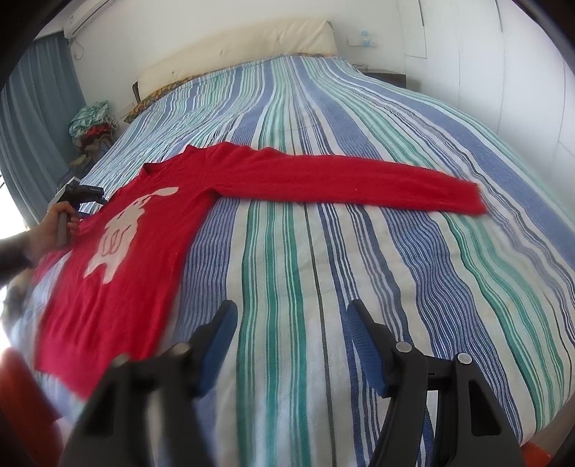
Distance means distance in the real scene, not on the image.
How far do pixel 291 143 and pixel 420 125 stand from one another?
245 millimetres

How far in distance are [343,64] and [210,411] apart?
1572mm

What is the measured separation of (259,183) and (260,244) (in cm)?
10.0

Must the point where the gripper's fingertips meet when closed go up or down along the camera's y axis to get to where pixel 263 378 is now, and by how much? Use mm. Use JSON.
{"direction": "down", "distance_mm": 49}

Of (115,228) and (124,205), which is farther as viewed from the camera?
(124,205)

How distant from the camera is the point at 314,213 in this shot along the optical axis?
22.2cm

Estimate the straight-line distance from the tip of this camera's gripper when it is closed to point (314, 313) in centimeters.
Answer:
3.3

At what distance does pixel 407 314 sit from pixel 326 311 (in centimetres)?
6.0

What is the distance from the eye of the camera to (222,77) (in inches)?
44.40

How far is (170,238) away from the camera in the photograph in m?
0.23

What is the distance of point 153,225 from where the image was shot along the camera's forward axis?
0.867ft

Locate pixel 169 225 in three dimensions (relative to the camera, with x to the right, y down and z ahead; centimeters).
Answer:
(-15.4, -3.0, 25.3)

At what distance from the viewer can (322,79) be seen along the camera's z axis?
87.2cm

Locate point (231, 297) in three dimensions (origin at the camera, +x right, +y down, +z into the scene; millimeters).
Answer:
(-48, 41, 177)

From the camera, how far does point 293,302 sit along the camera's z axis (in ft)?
0.54

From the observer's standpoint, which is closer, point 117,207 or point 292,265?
point 292,265

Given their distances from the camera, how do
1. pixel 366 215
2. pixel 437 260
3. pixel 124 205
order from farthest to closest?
pixel 124 205 > pixel 366 215 > pixel 437 260

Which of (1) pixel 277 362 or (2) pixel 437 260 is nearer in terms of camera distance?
(1) pixel 277 362

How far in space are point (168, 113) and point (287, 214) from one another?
1454 millimetres

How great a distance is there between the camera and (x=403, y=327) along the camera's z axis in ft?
0.43

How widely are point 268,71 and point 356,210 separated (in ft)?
4.46

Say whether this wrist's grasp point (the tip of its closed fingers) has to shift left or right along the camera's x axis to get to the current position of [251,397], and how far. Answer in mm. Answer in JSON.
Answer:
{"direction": "left", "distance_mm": 26}

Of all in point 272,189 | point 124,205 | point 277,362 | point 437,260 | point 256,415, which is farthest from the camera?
point 124,205

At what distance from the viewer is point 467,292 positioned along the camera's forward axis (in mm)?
133

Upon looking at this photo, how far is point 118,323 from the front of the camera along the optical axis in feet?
0.56

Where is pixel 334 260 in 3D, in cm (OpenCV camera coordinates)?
(3.8, 1.0, 18.4)

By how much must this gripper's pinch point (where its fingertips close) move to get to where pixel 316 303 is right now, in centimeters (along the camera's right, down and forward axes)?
(1.9, 0.5, 3.2)
